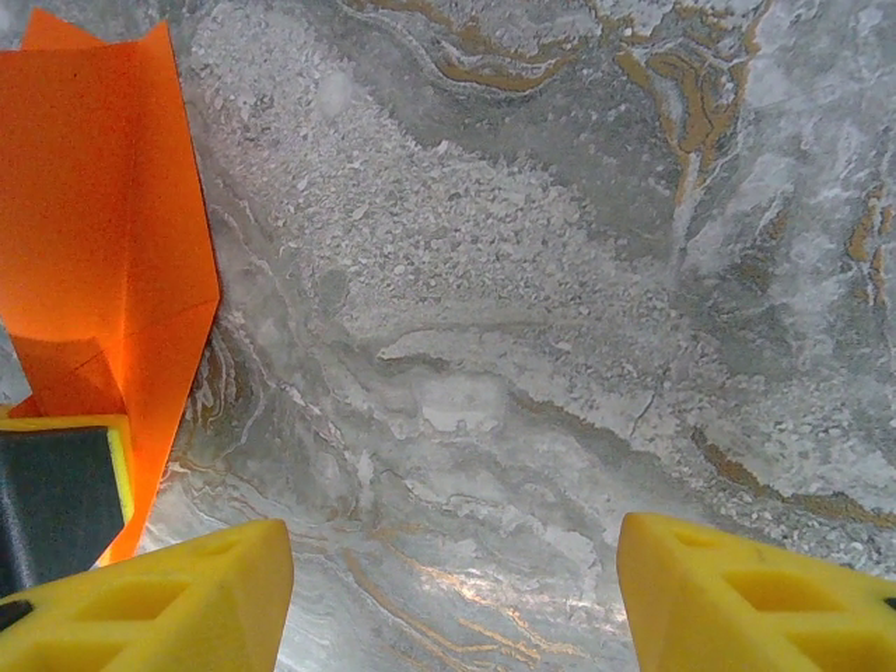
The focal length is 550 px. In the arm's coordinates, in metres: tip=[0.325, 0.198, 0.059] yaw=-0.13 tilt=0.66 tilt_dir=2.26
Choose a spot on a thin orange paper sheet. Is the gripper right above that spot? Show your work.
Thin orange paper sheet: pixel (109, 294)
Going straight down, the gripper lands at: (542, 481)
Offset right in the picture ≈ -0.162 m
Offset up in the picture ≈ 0.051 m
Picture right, in the arm's axes = (cos(yaw), sin(yaw)) = (cos(-0.13), sin(-0.13)) = (0.992, -0.130)
Picture up, in the arm's axes = (-sin(yaw), cos(yaw)) = (0.130, 0.992)
Move = offset right * picture right + offset up * picture up = -0.162 * (0.992, -0.130) + 0.051 * (0.130, 0.992) = (-0.154, 0.072) m
New position = tip + move = (0.325, 0.198) + (-0.154, 0.072) = (0.171, 0.270) m
Distance to move = sqrt((-0.154)^2 + 0.072^2) = 0.170 m
Lined up (within 0.02 m)? 0.170 >= 0.02, so no
